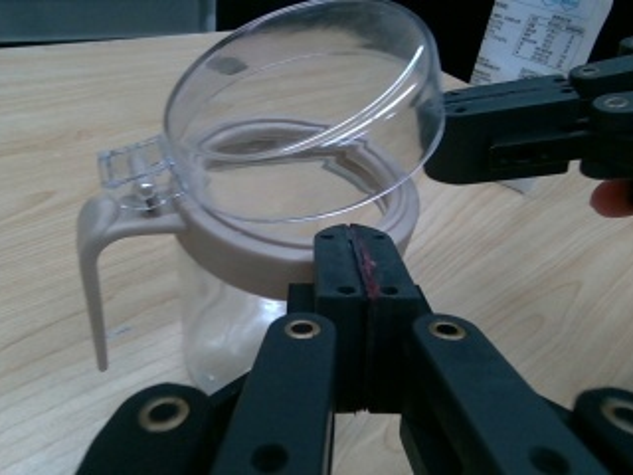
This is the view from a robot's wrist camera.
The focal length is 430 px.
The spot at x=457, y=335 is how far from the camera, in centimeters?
7.1 cm.
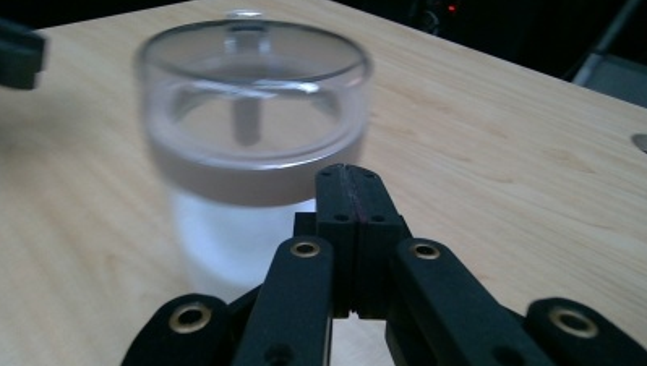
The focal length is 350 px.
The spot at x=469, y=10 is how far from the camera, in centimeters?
149.6 cm.
